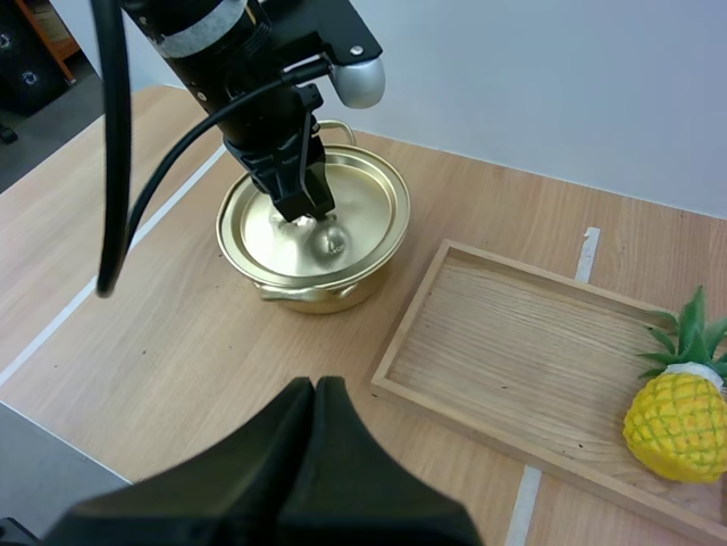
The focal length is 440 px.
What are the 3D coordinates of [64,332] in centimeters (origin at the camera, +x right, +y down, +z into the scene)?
(-29.4, 5.4, 42.1)

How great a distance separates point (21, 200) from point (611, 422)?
68.1cm

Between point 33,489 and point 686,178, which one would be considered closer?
point 686,178

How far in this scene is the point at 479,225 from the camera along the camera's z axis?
1.496 ft

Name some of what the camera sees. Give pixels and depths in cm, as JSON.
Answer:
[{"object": "pot", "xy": [361, 216], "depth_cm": 37.7}, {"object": "tray", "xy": [523, 354], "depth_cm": 36.1}]

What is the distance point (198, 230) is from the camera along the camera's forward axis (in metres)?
0.485

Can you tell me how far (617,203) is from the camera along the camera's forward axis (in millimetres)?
459

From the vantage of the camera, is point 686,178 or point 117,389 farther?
point 686,178

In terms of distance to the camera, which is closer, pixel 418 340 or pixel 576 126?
pixel 418 340

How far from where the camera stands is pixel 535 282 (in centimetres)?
39.6

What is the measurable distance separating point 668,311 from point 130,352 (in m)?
0.466

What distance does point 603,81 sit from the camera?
1.268 ft

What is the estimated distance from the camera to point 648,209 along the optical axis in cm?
45.0

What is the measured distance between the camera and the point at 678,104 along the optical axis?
0.374 meters

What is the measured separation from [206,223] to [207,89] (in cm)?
26.1

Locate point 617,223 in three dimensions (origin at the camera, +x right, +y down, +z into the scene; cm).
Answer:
(25.2, -5.4, 44.3)

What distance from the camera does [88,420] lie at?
367 millimetres

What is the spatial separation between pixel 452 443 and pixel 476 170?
308 mm
